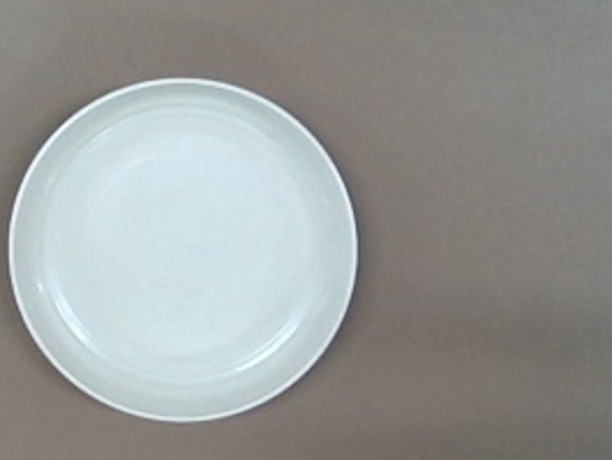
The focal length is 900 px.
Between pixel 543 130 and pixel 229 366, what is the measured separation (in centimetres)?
22.9

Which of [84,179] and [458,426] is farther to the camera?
[458,426]

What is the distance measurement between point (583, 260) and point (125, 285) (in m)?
0.273

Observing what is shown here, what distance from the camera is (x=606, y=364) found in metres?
0.568

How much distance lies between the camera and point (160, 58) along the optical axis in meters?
0.511

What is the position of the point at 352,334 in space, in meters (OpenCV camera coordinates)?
(0.027, 0.064, 0.547)

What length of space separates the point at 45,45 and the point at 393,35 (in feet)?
0.648

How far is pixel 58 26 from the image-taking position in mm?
502

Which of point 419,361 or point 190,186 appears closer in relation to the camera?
point 190,186

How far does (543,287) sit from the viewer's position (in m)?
0.557

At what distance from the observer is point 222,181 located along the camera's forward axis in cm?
52.1

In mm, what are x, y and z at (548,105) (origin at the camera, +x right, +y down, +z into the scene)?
(137, -70, 542)

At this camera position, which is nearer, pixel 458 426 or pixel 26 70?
pixel 26 70

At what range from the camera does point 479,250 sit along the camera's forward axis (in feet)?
1.802

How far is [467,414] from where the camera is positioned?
1.844ft

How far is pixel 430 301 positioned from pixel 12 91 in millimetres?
275

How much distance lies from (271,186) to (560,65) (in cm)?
17.8

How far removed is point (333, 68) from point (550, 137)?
133 millimetres

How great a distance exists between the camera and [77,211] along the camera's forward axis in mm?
512

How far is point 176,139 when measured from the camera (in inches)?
20.22

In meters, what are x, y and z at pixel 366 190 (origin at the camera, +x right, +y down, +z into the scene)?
(0.034, -0.022, 0.536)
